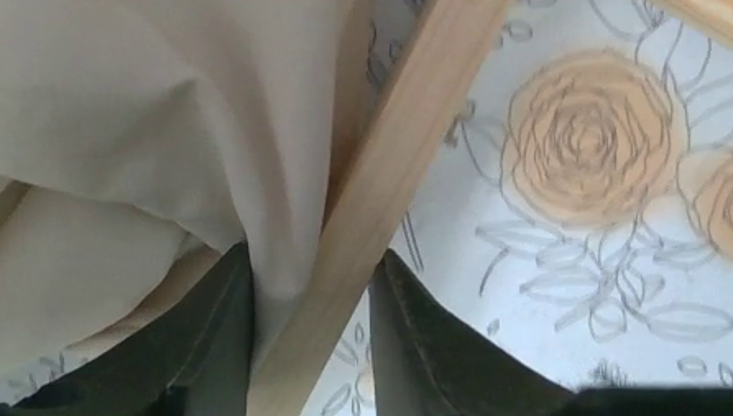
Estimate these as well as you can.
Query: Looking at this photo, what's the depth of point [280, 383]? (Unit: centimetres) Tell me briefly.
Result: Looks like 15 cm.
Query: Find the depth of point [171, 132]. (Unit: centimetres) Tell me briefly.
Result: Roughly 14 cm from the viewpoint.
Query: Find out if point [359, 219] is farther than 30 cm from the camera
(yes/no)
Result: No
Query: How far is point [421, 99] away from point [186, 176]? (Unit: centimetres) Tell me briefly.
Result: Roughly 5 cm.
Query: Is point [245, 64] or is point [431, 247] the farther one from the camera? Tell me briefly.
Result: The farther one is point [431, 247].
